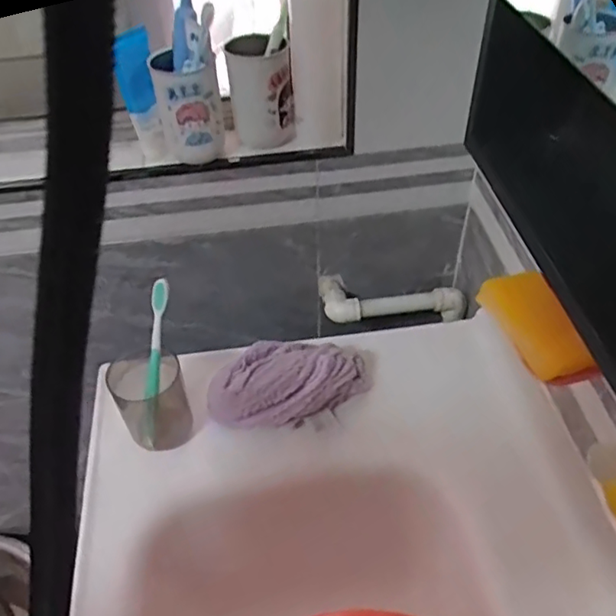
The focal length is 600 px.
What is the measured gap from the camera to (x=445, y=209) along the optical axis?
2.990 feet

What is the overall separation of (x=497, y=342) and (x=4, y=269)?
69.1 centimetres

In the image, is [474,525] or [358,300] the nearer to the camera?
[474,525]

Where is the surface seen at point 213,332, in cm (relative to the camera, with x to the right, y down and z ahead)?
(-16.1, 4.2, 102.1)

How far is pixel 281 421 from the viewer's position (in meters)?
0.671

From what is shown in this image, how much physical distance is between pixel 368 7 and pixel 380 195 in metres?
0.275

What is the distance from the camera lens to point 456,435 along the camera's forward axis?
67.9 centimetres

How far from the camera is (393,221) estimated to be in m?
0.911

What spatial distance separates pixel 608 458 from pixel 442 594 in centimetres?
28.1

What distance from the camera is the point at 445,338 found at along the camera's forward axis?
75.7 centimetres

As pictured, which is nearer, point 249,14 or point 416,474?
point 416,474

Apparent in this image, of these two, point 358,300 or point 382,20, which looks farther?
point 358,300

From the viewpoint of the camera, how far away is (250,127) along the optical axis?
0.825m

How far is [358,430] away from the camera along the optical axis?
2.261 ft

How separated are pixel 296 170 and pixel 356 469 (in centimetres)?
41.9

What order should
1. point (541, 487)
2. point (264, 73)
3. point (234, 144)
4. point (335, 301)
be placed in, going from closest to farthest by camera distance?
point (541, 487), point (264, 73), point (234, 144), point (335, 301)

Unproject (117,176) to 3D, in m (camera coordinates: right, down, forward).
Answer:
(-0.263, -0.182, 0.825)

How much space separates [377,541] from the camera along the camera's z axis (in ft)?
2.165

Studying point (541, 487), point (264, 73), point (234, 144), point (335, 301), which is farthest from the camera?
point (335, 301)

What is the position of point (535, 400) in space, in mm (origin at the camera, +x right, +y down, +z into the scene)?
(254, 103, 666)

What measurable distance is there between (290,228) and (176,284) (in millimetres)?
202

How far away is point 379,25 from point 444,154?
23.1 cm

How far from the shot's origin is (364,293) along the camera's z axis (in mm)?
983
